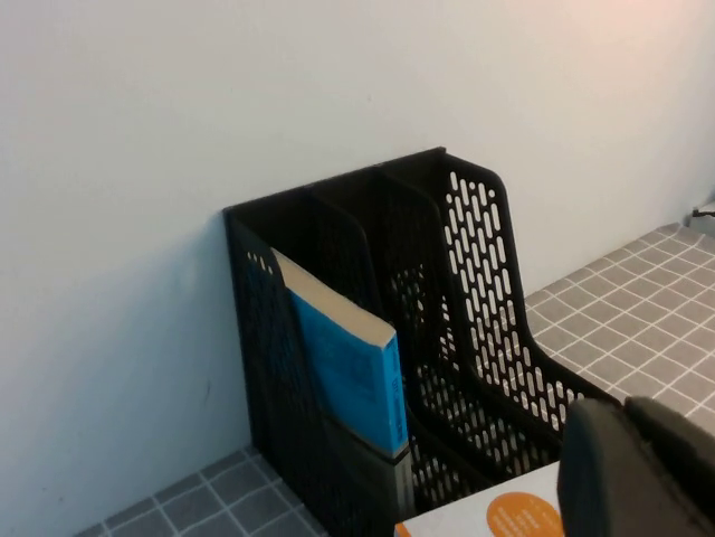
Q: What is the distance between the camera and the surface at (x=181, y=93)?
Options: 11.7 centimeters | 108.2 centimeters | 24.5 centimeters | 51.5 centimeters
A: 51.5 centimeters
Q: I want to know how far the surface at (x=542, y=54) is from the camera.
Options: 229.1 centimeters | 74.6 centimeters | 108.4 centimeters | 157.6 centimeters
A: 74.6 centimeters
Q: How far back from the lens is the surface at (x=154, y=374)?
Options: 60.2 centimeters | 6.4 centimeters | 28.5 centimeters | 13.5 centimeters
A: 60.2 centimeters
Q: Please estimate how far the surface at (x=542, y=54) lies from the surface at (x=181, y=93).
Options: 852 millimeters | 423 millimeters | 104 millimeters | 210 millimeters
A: 423 millimeters
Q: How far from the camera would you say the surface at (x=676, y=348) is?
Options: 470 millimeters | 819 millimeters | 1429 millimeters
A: 819 millimeters
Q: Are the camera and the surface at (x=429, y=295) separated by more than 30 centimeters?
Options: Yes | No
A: Yes
